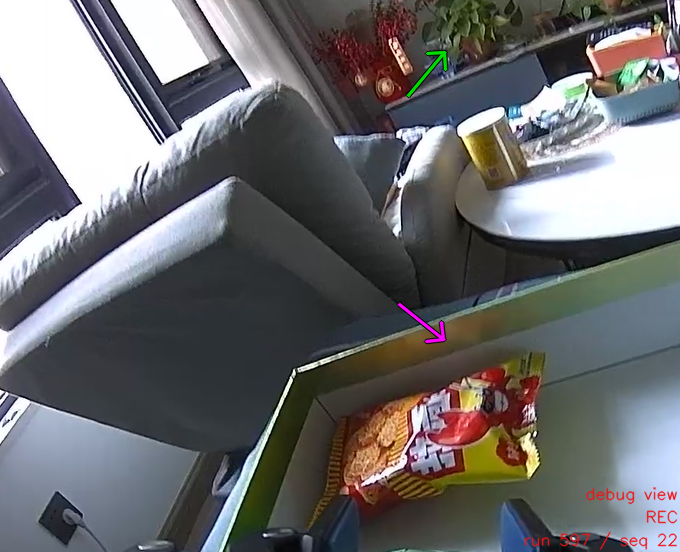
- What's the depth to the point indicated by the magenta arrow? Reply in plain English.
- Maybe 12.5 inches.
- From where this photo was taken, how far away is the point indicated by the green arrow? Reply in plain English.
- About 87.2 inches.
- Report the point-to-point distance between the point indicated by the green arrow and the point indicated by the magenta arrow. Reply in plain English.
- Straight line: 85.2 inches.
